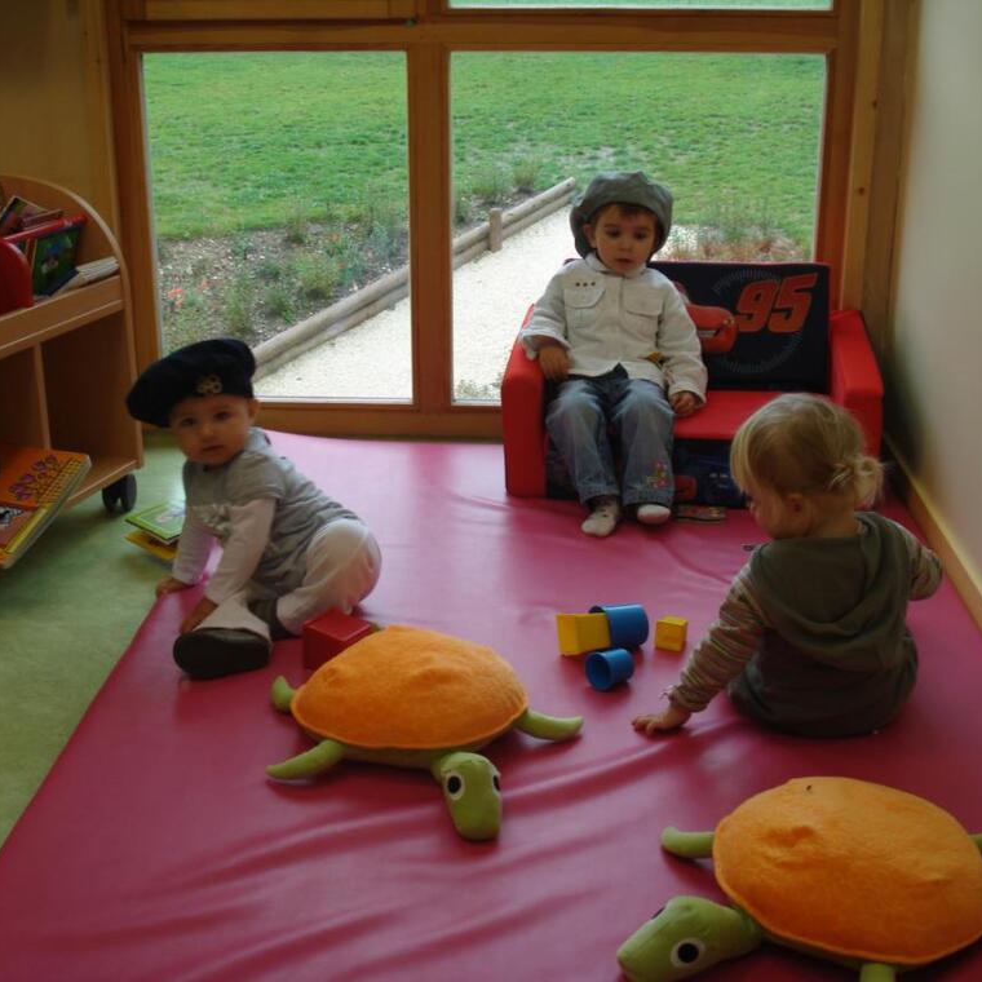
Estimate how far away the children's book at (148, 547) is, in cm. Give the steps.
Edges: (126, 535), (174, 555)
Real size ≈ 12.1 cm
Size in the image = √((174 - 126)² + (555 - 535)²) = 52 px
Focal length ≈ 1380 px
Depth = focal length × real size / size in the image = 1380 × 12.1 / 52 = 321.1 cm
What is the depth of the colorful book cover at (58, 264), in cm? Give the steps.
Edges: (62, 220), (51, 295)
Real size ≈ 18.8 cm
Size in the image = √((62 - 51)² + (295 - 220)²) = 76 px
Depth = focal length × real size / size in the image = 1380 × 18.8 / 76 = 341.4 cm
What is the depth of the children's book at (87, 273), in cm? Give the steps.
Edges: (54, 293), (119, 269)
Real size ≈ 16.8 cm
Size in the image = √((119 - 54)² + (293 - 269)²) = 69 px
Depth = focal length × real size / size in the image = 1380 × 16.8 / 69 = 336.0 cm
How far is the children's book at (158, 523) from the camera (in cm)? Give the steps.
Edges: (125, 520), (184, 520)
Real size ≈ 13.8 cm
Size in the image = 184 - 125 = 59 px
Depth = focal length × real size / size in the image = 1380 × 13.8 / 59 = 322.8 cm
